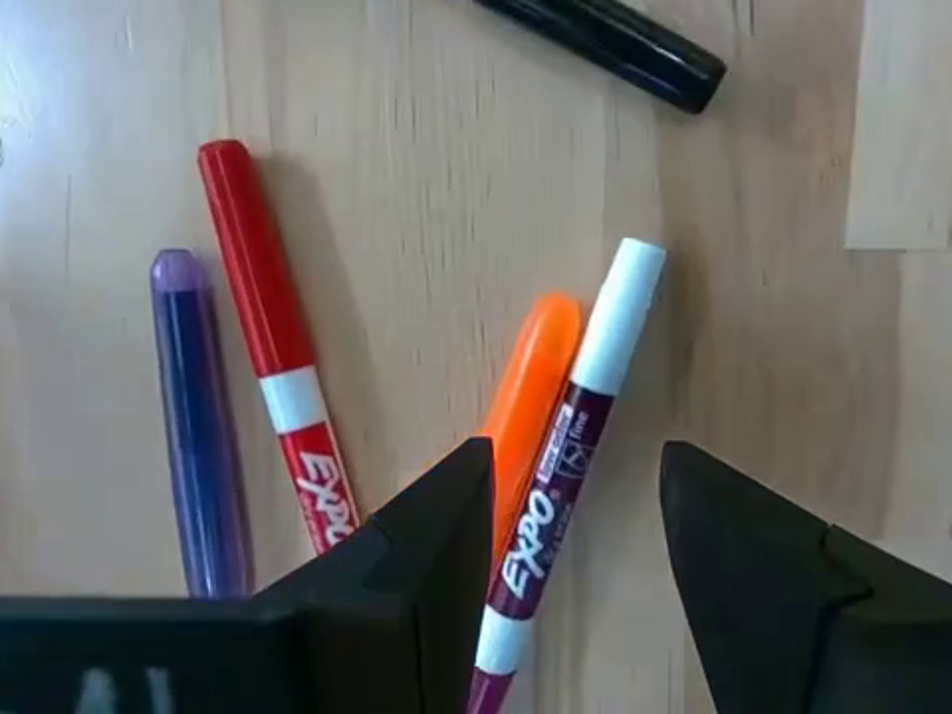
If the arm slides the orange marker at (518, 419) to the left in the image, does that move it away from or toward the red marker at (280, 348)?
Toward
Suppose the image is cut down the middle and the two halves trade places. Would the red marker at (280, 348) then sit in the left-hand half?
No
